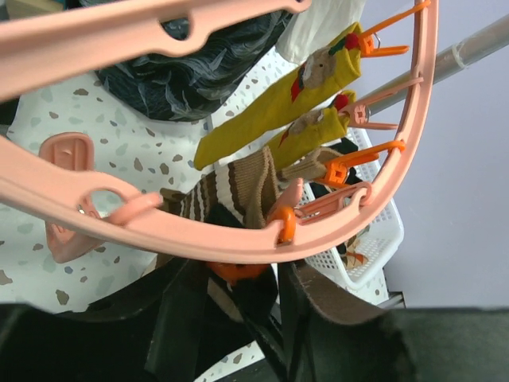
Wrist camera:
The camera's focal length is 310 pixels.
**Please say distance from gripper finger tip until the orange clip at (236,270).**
0.012 m

